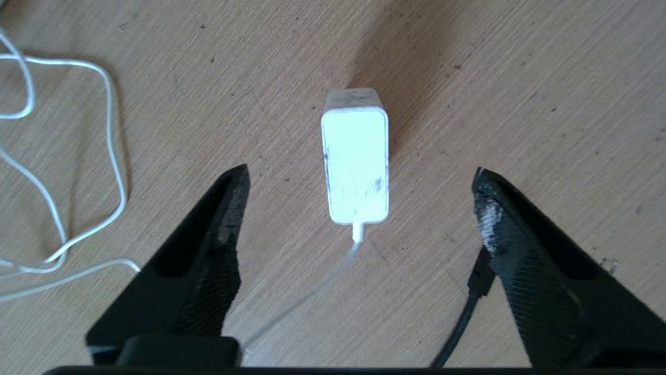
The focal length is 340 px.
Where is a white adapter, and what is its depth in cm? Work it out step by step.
Position in the image: (355, 119)
Opposite edges: (324, 158), (388, 157)
Size in the image = sqrt((388 - 324)^2 + (158 - 157)^2) = 64 px
True size: about 2.8 cm
Distance = focal length * true size / size in the image = 340 * 2.8 / 64 = 14.9 cm
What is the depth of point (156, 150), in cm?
20.9
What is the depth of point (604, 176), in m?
0.194
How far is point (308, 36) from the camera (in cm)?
19.1
